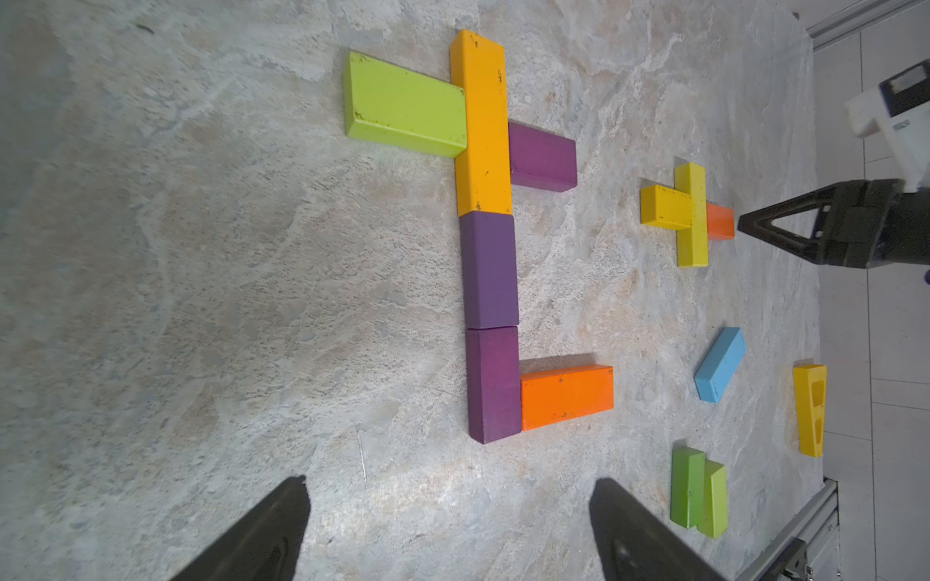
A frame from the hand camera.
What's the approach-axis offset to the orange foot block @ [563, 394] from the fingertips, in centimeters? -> Approximately 10 centimeters.
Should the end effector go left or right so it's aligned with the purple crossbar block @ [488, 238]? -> Easy: right.
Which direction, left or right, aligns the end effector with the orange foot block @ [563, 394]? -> I'd say right.
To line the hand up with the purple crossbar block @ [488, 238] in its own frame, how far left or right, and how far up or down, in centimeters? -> The gripper should go 2 centimeters to the right and 4 centimeters up.
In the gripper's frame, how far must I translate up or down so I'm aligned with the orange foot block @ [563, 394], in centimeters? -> The up/down offset of the orange foot block @ [563, 394] from the tool axis, in the tool frame, is 5 centimeters down.
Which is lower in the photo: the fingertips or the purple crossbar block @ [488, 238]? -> The fingertips are lower in the photo.
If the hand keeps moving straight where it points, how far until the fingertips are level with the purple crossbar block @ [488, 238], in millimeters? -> About 110 millimeters along the axis.
